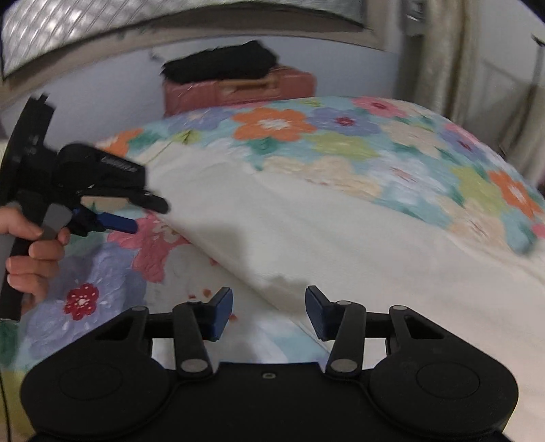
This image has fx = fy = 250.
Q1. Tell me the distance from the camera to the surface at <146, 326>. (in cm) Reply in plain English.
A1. Looks like 7.8 cm.

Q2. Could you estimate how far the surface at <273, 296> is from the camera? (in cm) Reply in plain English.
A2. The camera is 21.0 cm from the surface at <273, 296>.

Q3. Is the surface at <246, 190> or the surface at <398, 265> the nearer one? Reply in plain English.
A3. The closer one is the surface at <398, 265>.

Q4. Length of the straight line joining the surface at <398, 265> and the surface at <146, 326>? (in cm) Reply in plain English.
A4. Around 23.4 cm, point to point.

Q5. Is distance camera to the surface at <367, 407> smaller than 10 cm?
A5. yes

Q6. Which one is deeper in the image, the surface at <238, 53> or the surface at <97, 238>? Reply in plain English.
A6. It would be the surface at <238, 53>.

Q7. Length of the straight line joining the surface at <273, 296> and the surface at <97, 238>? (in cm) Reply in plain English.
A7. Estimated: 21.6 cm.

